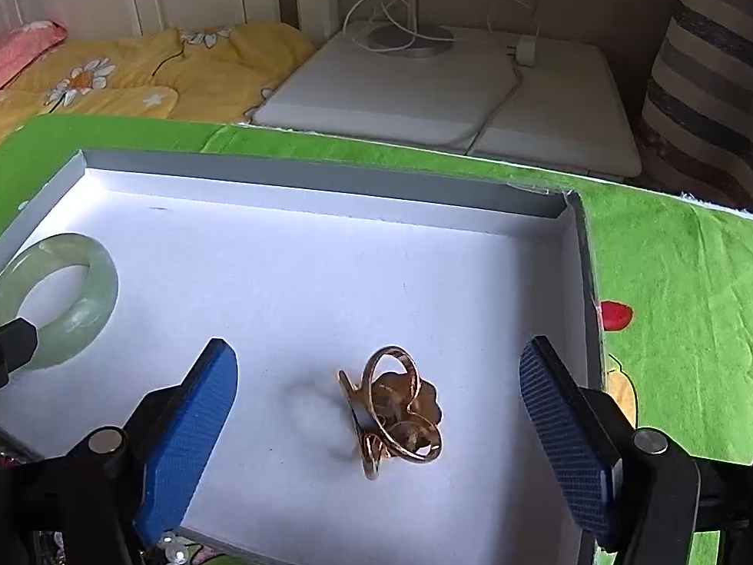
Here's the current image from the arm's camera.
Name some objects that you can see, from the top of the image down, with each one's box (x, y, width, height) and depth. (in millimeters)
white nightstand: [254, 28, 387, 150], 604 mm
gold ring: [338, 345, 105, 135], 153 mm

